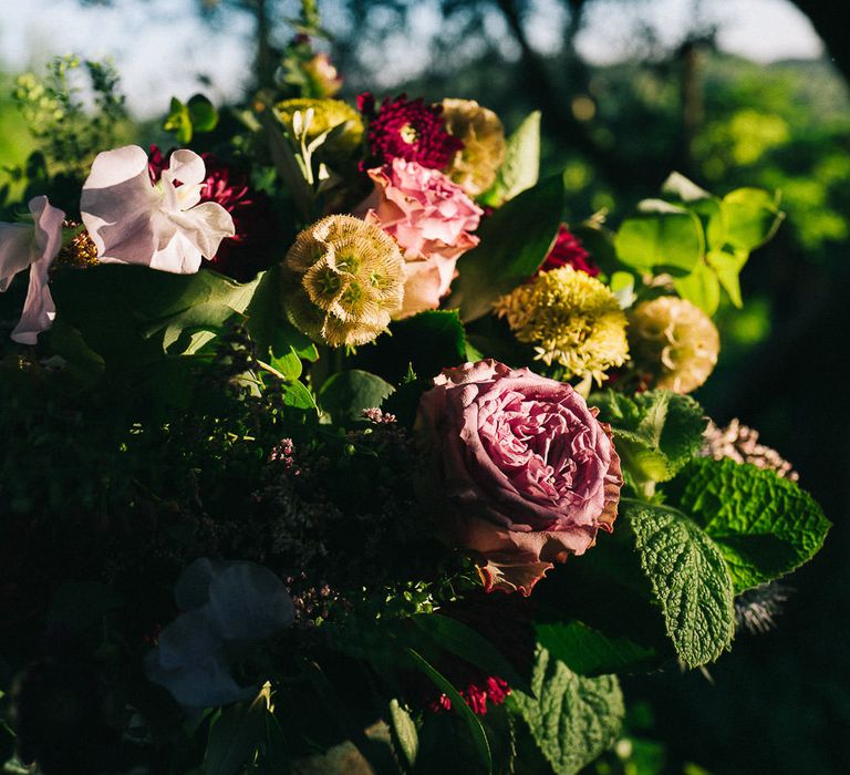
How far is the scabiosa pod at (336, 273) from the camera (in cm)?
49.7
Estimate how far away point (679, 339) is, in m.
0.688
